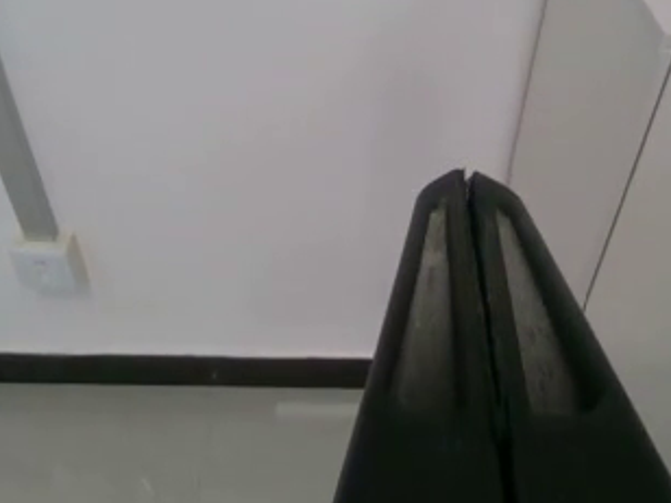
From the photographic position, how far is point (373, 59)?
80.5cm

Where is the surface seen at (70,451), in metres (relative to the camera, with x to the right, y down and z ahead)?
(-0.400, 0.304, 1.129)

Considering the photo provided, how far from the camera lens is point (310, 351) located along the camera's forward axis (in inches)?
45.33

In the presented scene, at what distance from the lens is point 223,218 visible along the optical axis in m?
0.965

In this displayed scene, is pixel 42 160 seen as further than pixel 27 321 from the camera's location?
No

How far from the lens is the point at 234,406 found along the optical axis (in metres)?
1.181

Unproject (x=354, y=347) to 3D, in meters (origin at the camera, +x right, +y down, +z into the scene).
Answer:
(0.030, 0.153, 1.148)

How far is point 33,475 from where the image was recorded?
3.629ft

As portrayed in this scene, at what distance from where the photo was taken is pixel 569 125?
2.152 ft

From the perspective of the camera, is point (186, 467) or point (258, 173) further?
point (186, 467)

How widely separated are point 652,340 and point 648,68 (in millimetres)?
305

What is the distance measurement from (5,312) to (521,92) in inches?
31.53

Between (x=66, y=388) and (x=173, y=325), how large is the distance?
22.8cm

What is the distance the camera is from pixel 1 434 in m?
1.144

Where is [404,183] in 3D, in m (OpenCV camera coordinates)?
(0.089, -0.089, 0.921)

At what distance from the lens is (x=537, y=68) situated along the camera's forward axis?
0.767 m

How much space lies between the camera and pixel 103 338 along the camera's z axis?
1.129 m

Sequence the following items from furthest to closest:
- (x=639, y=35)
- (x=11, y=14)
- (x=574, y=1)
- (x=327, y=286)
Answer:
(x=327, y=286), (x=11, y=14), (x=574, y=1), (x=639, y=35)

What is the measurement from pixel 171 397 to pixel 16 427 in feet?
0.758

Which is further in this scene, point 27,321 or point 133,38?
point 27,321

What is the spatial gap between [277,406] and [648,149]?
0.820 metres

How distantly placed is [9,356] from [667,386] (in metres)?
0.949

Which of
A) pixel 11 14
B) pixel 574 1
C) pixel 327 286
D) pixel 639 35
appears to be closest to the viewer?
pixel 639 35
